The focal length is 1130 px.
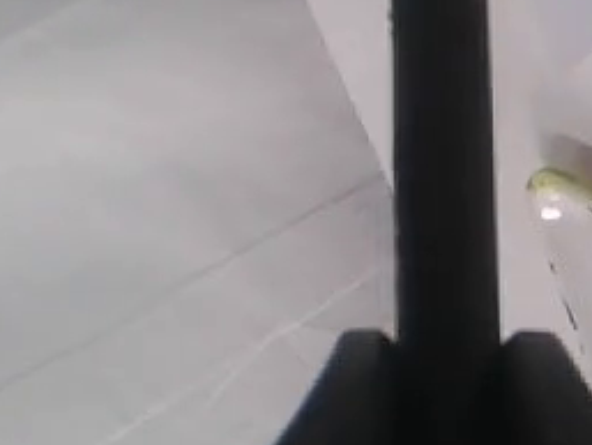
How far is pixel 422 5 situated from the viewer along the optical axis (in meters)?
0.100

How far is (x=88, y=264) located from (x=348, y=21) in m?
0.218

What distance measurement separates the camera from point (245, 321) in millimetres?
675

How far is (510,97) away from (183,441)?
14.79 inches

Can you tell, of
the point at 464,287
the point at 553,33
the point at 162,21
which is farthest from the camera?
the point at 162,21

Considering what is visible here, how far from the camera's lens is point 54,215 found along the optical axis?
2.085 feet

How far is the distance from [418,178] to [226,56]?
53.0cm

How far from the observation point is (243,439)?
68.9 centimetres

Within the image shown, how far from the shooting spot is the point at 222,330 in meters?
0.674

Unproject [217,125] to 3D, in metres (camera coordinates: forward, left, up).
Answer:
(0.638, 0.043, 0.054)

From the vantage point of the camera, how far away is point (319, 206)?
2.189ft

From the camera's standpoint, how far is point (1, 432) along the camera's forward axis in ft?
2.172

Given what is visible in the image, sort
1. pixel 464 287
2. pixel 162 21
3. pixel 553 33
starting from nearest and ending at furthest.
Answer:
pixel 464 287 → pixel 553 33 → pixel 162 21

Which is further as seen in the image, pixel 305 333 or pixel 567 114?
pixel 305 333

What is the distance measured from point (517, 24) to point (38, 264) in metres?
0.378

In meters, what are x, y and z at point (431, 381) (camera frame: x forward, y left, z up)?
(0.101, -0.012, -0.014)

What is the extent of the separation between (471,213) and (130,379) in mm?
585

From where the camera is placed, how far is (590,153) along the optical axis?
327 mm

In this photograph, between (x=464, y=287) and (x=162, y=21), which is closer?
(x=464, y=287)

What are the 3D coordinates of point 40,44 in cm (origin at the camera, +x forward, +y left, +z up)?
(59.5, 12.9, 9.1)

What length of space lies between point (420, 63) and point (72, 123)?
534mm

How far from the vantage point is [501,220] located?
0.456 metres
